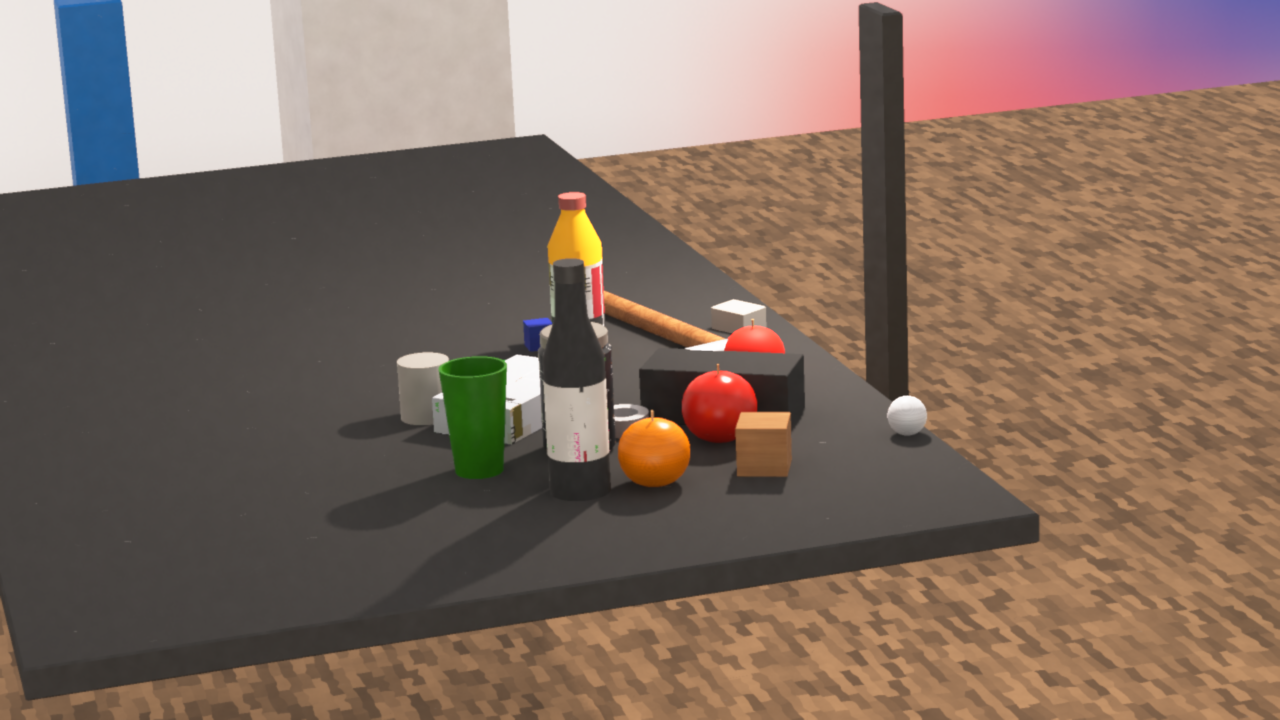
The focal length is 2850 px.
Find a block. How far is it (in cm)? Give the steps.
Location: (737, 316)
Opposite edges: (711, 317), (765, 317)
Apparent size = 765 - 711 = 54 px
True size ~ 6.2 cm
Depth = focal length * true size / apparent size = 2850 * 6.2 / 54 = 327.2 cm
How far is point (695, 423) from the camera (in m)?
2.871
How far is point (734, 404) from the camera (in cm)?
286.0
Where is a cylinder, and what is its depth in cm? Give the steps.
Location: (419, 386)
Opposite edges: (423, 353), (423, 424)
Apparent size = 424 - 353 = 71 px
True size ~ 7.5 cm
Depth = focal length * true size / apparent size = 2850 * 7.5 / 71 = 301.1 cm
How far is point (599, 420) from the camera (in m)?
2.737
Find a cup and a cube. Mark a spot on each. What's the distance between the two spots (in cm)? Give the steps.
Cup: at (475, 414), depth ~ 279.7 cm
Cube: at (763, 444), depth ~ 278.4 cm
Difference in the image plane ~ 28.4 cm
Depth difference = 279.7 - 278.4 = 1.3 cm
Distance = sqrt(difference in the image plane**2 + depth difference**2) = sqrt(28.4**2 + 1.3**2) = 28.4 cm
